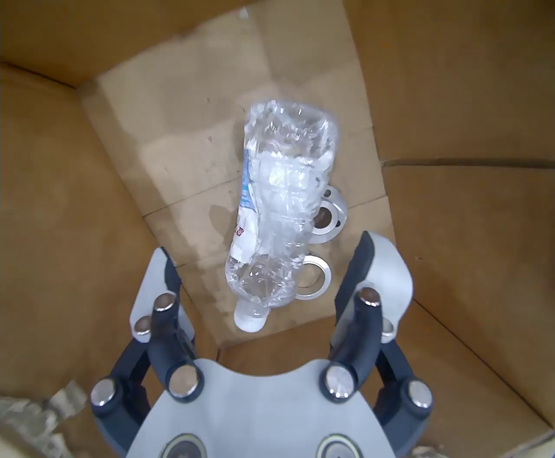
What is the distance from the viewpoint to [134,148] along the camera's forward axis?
17.6 centimetres

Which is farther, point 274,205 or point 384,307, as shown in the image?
point 274,205

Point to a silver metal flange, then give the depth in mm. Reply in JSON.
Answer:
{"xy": [333, 217], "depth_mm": 190}

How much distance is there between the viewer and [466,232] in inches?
4.58

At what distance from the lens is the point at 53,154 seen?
13.1cm

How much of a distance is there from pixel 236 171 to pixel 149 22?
0.11 meters

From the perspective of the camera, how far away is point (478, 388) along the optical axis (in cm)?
12.6

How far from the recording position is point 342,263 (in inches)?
8.63

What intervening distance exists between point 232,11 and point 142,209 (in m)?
0.18

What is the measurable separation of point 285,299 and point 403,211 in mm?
125

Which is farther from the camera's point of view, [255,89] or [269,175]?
[255,89]

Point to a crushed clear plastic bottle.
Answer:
(281, 195)

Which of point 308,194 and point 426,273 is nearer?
point 308,194

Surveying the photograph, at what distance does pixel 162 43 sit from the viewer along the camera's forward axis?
147mm

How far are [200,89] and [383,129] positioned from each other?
0.15m

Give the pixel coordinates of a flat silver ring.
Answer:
(320,273)

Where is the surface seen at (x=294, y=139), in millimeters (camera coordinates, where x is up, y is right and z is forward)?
(57, 15, 133)

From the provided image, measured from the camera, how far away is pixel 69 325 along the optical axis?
0.11 m

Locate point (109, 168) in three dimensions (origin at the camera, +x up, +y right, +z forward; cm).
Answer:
(5.2, -13.9, 17.6)

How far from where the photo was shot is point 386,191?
0.19 meters
